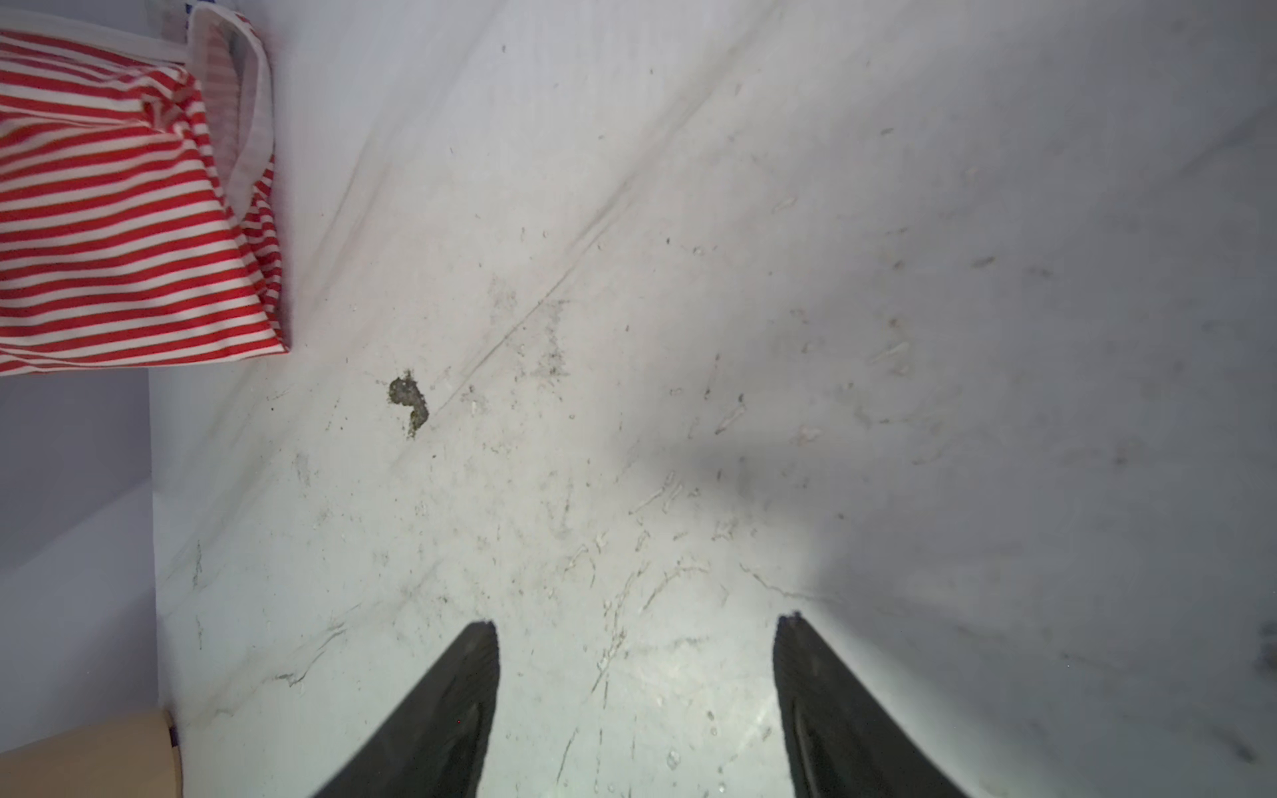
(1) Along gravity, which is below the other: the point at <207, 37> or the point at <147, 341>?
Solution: The point at <207, 37>.
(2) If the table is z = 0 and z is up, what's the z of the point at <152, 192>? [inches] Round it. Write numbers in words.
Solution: Two inches.
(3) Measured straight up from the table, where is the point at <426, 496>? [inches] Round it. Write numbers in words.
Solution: Zero inches.
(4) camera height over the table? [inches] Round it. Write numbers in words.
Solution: Four inches.
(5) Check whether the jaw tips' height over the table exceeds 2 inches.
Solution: No.
